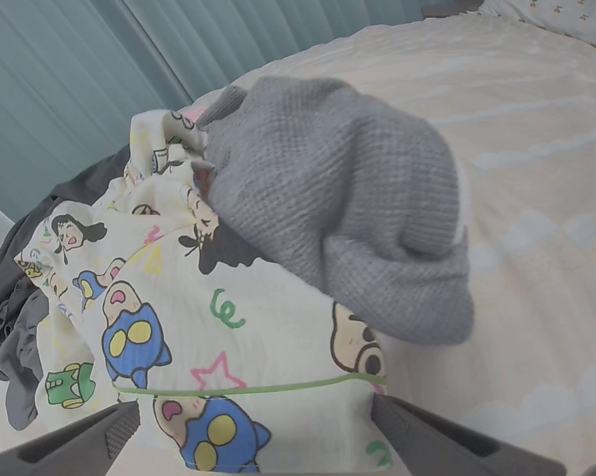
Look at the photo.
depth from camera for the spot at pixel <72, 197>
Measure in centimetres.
24.4 centimetres
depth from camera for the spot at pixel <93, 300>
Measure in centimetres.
10.3 centimetres
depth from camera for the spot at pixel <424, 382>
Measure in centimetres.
8.3 centimetres
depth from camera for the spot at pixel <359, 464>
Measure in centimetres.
6.7 centimetres
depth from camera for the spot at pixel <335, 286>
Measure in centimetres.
9.9 centimetres
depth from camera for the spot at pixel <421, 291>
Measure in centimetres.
9.2 centimetres
